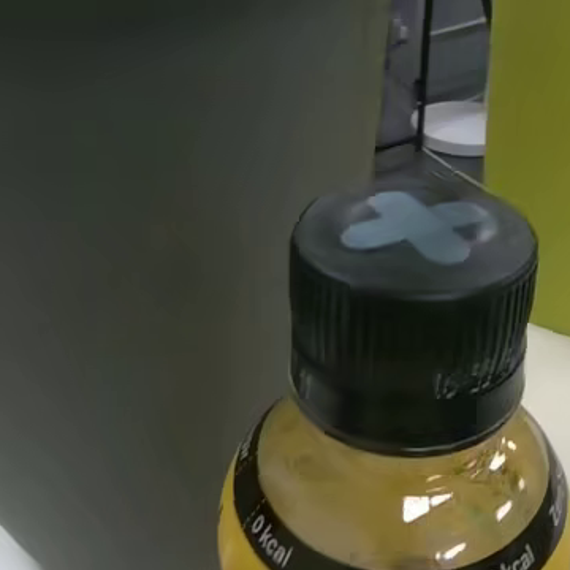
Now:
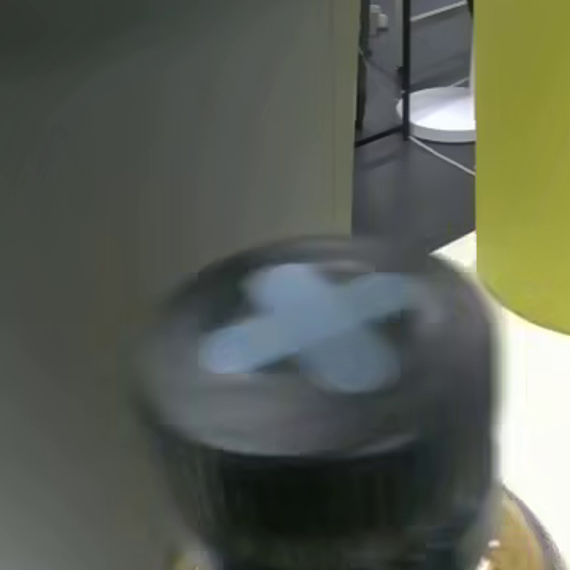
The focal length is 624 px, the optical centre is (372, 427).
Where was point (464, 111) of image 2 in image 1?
[474, 126]
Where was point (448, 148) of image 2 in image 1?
[458, 160]
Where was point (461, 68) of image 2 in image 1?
[475, 85]
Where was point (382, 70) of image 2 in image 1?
[399, 81]
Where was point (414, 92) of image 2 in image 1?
[429, 105]
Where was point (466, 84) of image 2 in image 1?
[479, 99]
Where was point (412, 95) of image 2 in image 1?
[427, 107]
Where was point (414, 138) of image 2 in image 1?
[426, 149]
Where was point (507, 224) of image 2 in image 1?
hidden
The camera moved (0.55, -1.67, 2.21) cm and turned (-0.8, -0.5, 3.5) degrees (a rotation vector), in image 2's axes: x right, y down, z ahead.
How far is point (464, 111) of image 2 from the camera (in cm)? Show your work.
Same point in image 1: (474, 126)
Lens distortion: small
Without the rotation = (474, 126) rotated by (0.8, 0.5, -3.5) degrees = (461, 109)
Shift in x = 461 - 464 = -3 px, too small to triangulate
Depth by eye: about 235.9 cm
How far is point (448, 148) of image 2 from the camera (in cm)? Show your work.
Same point in image 1: (458, 160)
Lens distortion: small
Without the rotation = (458, 160) rotated by (0.8, 0.5, -3.5) degrees = (447, 144)
Shift in y = 144 - 148 = -4 px, too small to triangulate
Depth by eye: about 227.3 cm
